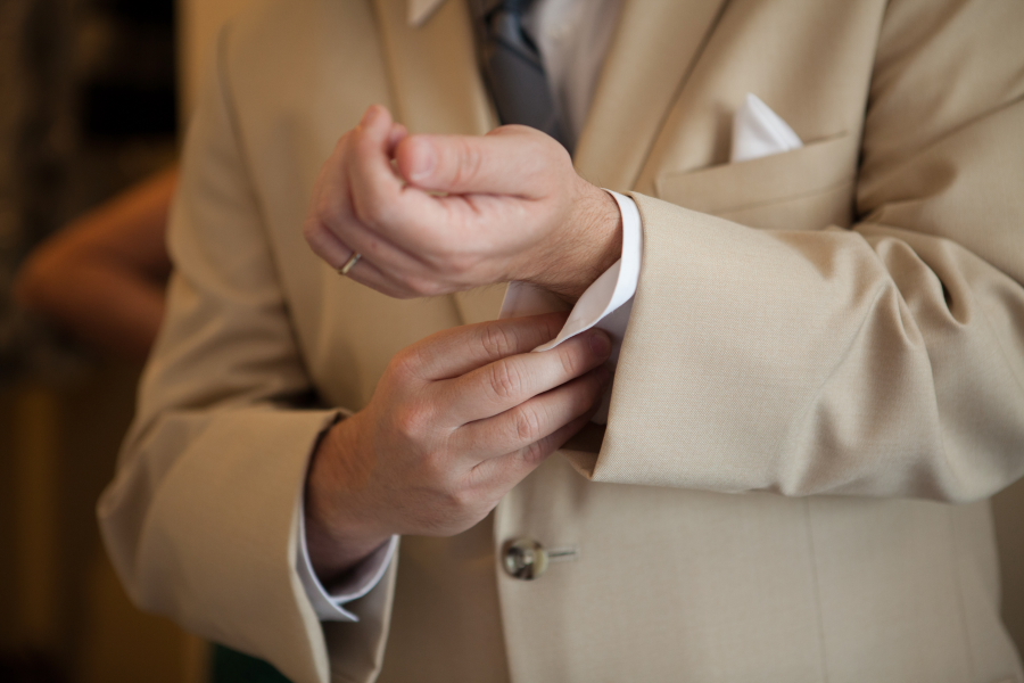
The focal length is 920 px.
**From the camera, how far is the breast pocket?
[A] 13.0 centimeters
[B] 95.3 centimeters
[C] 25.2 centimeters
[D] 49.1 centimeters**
[D] 49.1 centimeters

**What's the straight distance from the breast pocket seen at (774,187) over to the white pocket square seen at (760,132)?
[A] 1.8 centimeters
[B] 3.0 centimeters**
[B] 3.0 centimeters

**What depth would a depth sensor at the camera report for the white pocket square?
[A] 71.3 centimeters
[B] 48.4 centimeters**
[B] 48.4 centimeters

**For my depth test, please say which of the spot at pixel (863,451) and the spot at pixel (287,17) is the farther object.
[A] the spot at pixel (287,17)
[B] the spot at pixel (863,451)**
[A] the spot at pixel (287,17)

